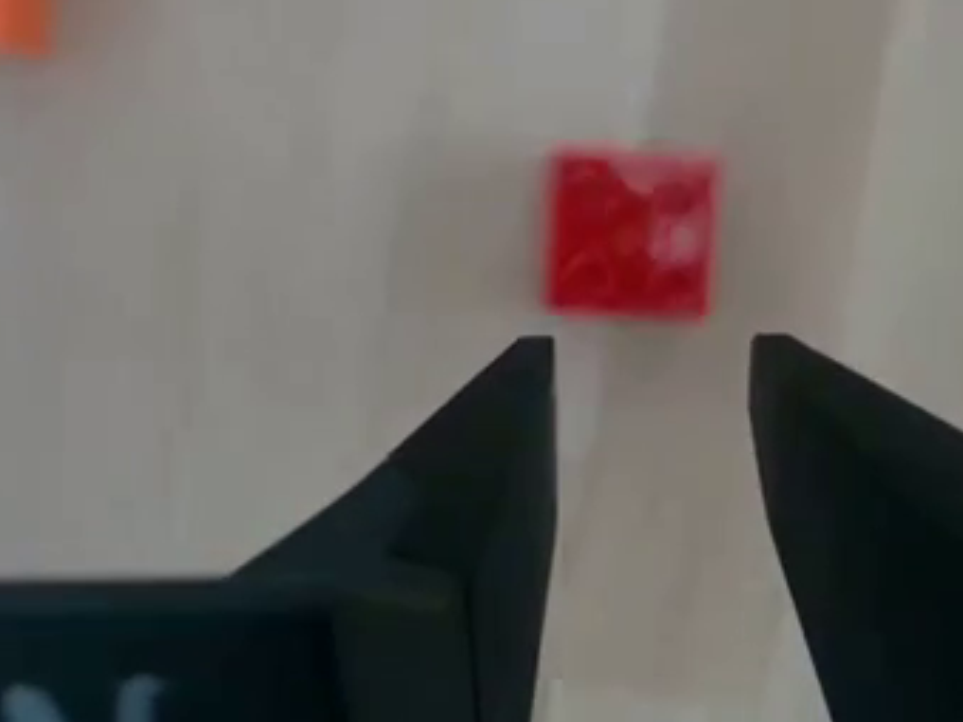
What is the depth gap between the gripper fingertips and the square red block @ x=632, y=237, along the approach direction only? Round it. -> 7 centimeters
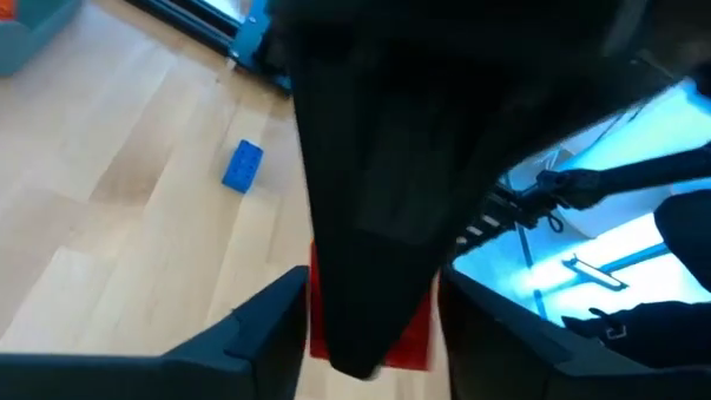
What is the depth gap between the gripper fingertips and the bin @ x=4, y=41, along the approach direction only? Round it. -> 28 centimeters
